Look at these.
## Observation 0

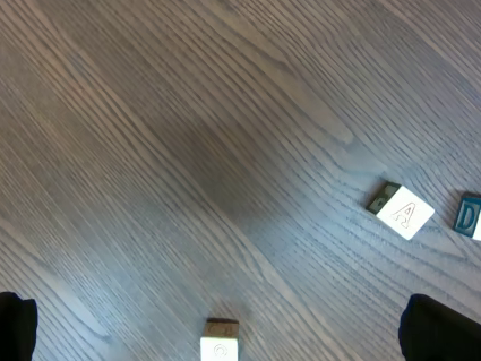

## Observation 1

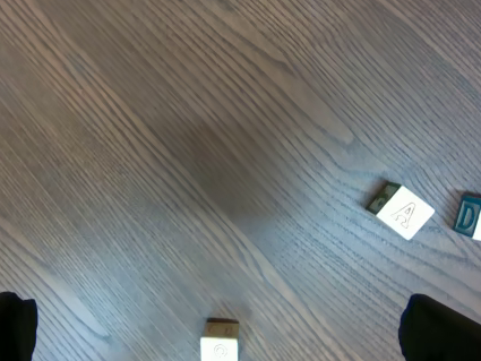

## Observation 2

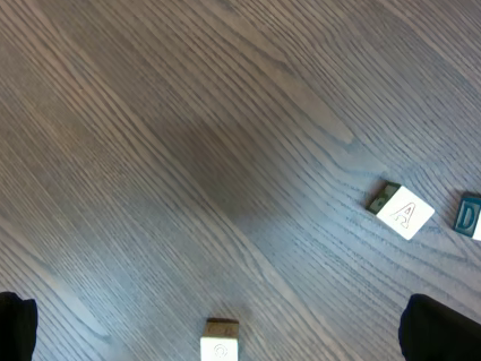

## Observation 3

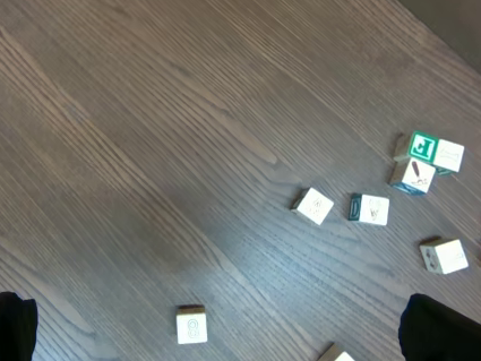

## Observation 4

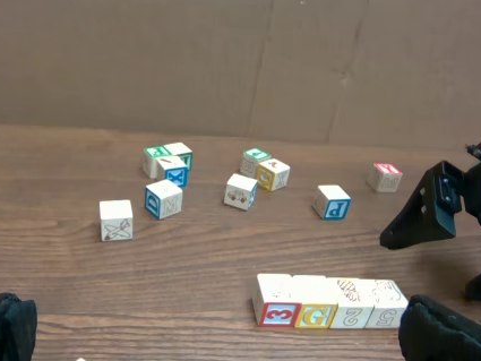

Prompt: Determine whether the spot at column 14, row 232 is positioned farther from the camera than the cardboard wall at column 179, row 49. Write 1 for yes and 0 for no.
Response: 0

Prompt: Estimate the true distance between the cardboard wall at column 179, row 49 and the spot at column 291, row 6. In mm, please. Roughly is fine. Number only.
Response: 177

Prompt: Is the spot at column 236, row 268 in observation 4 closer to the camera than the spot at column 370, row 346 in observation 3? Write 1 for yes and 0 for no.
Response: 1

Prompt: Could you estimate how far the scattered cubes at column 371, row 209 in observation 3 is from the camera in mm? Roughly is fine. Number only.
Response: 419

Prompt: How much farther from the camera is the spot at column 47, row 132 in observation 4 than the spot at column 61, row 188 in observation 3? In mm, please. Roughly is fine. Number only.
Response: 147

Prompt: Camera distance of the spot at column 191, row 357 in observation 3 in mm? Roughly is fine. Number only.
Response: 403

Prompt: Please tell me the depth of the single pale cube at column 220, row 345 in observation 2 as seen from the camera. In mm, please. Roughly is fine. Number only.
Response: 301

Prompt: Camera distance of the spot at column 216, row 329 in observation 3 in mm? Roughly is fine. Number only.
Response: 410

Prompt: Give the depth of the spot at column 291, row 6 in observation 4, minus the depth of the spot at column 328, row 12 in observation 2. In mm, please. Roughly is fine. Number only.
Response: 242

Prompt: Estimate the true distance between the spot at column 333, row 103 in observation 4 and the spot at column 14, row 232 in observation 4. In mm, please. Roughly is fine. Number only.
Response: 517

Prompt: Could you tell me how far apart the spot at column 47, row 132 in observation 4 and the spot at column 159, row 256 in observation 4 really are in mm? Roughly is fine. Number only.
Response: 338

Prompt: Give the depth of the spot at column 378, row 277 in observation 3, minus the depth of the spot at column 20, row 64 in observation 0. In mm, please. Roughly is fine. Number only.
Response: 123

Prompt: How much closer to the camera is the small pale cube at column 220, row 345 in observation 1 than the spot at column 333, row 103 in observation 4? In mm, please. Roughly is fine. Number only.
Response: 342

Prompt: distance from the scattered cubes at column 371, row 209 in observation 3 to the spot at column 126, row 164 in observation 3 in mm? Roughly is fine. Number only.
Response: 281

